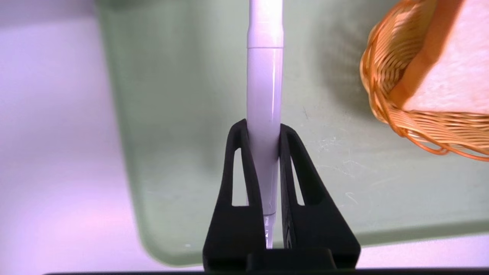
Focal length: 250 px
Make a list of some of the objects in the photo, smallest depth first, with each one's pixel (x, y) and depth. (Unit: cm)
- bread slice: [450, 72]; 16.0 cm
- wicker basket: [392, 43]; 18.2 cm
- green tray: [177, 67]; 20.9 cm

